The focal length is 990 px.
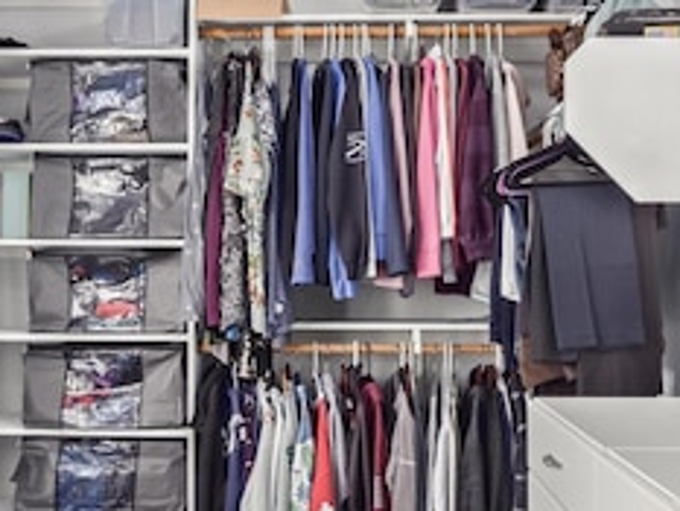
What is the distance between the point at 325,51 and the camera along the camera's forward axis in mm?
3502

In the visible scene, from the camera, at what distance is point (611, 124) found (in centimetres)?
237

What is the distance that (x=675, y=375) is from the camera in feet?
9.17

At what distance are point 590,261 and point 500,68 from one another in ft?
3.27

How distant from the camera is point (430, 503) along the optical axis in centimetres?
311

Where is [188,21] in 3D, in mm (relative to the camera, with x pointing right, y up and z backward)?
(-523, 801, -3404)

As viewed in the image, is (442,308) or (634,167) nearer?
(634,167)

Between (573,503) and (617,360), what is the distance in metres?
0.74

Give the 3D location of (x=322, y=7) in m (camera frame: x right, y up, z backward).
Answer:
(-0.07, 0.95, -3.79)

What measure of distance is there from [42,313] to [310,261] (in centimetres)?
98

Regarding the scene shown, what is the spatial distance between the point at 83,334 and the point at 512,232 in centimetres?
150

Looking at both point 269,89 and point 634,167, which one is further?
point 269,89

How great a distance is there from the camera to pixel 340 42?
139 inches

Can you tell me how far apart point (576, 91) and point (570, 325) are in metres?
0.57

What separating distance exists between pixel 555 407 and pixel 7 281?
240 centimetres

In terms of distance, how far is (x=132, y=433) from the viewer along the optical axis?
3.32 metres

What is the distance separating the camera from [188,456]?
3338 mm

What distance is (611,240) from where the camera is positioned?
2481mm

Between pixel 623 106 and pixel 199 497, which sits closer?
pixel 623 106

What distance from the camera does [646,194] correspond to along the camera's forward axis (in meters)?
2.38

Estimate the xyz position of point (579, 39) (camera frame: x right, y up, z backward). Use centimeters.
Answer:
(71, 64, -296)
